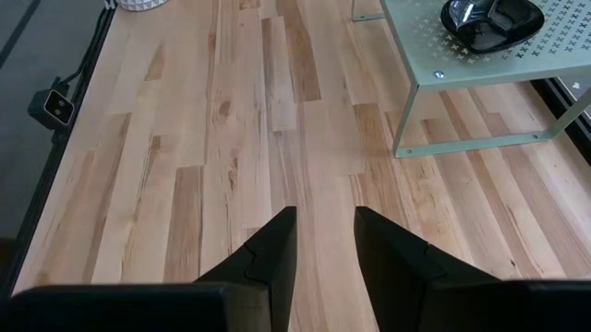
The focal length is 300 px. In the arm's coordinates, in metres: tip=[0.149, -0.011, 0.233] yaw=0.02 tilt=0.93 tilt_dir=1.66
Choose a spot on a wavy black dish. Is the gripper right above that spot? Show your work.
Wavy black dish: pixel (493, 24)
Where the gripper would land: (334, 307)
Offset right in the picture ~ 0.168 m
Offset up in the picture ~ 0.227 m
Picture right, in the arm's axes = (cos(yaw), sin(yaw)) = (cos(0.02), sin(0.02)) = (1.000, 0.020)
Picture up, in the arm's axes = (-sin(yaw), cos(yaw)) = (-0.020, 1.000)
Move = offset right * picture right + offset up * picture up = 0.168 * (1.000, 0.020) + 0.227 * (-0.020, 1.000) = (0.163, 0.230) m
Target = tip + move = (0.149, -0.011) + (0.163, 0.230) = (0.312, 0.219) m
Distance to move = sqrt(0.163**2 + 0.230**2) = 0.282 m
Lined up (within 0.02 m)? 0.282 >= 0.02, so no
